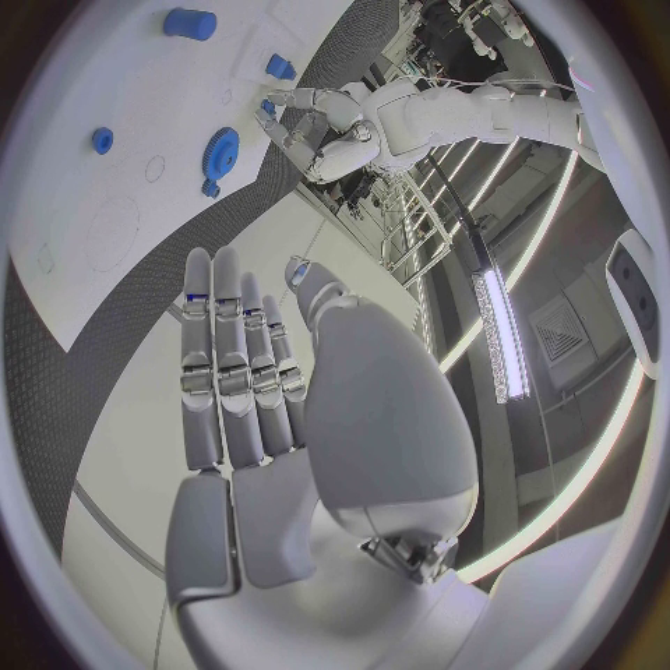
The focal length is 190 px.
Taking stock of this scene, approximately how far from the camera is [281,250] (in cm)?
99.1

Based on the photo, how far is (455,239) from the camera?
6.929 feet

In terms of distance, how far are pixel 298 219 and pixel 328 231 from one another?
19.0 cm

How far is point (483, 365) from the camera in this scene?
1.440 m

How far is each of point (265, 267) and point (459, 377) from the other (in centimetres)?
191.4

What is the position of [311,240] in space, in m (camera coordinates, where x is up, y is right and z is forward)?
(0.438, -0.095, 1.047)

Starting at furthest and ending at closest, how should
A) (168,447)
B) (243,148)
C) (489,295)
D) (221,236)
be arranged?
1. (168,447)
2. (489,295)
3. (221,236)
4. (243,148)

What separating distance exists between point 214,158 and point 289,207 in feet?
3.070

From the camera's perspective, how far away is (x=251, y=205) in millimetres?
415

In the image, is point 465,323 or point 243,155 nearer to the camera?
point 243,155

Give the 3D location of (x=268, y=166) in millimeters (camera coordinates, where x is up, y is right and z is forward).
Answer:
(307, -136, 352)

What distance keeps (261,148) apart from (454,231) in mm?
2780

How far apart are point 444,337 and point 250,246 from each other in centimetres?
209.1

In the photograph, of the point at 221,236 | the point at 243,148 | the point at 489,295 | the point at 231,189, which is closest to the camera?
the point at 243,148

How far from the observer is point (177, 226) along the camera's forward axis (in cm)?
19.3

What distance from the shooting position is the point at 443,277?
2.159 m

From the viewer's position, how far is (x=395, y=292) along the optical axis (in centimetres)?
120.4

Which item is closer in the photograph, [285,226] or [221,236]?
[221,236]

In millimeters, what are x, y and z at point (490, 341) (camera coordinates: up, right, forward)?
(-18, 503, 453)

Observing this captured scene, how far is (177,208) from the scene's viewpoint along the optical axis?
17.3 centimetres

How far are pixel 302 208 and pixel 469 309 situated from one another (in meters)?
1.949

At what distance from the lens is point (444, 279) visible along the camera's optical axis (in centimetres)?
213.5

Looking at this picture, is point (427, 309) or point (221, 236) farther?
point (427, 309)
